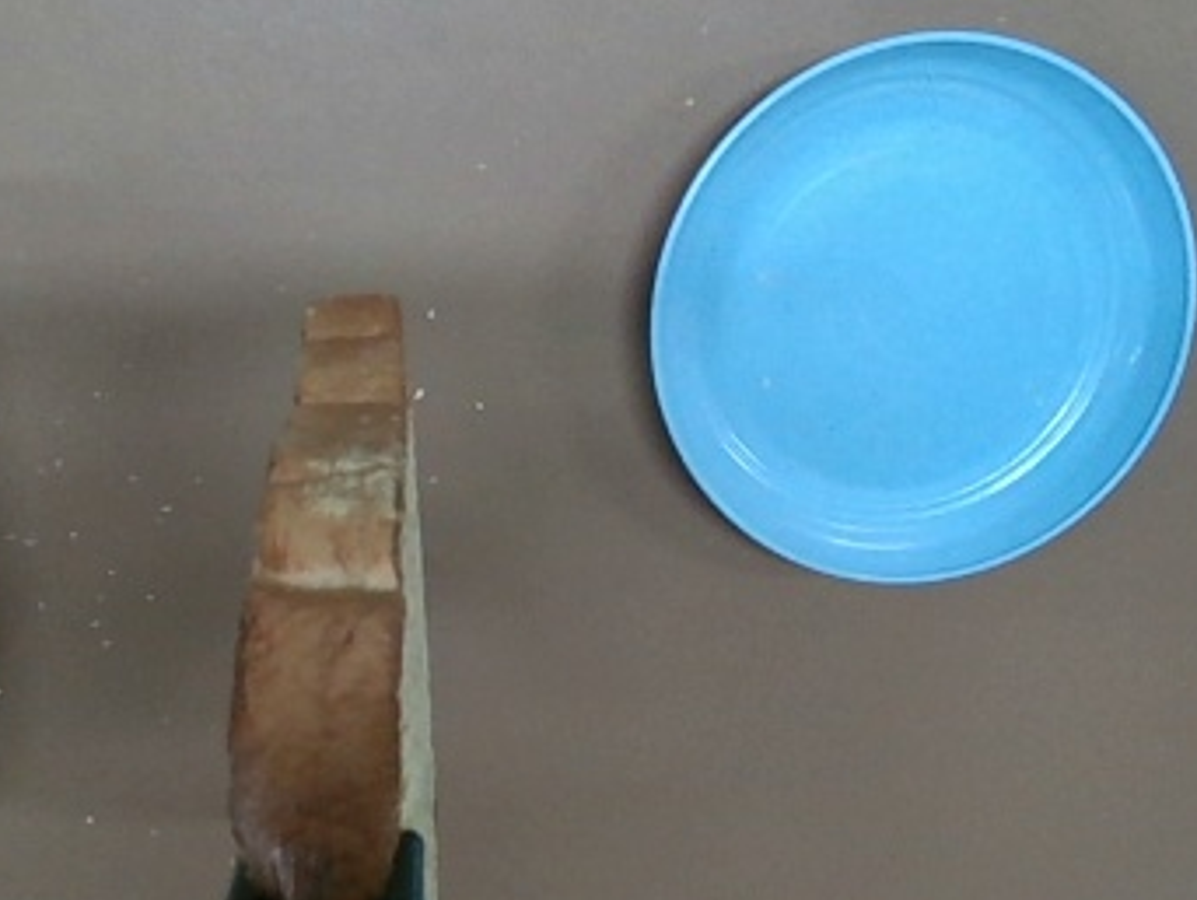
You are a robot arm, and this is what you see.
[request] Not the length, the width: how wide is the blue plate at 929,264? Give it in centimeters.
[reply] 19.7 cm
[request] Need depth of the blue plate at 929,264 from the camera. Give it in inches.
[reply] 19.4 in
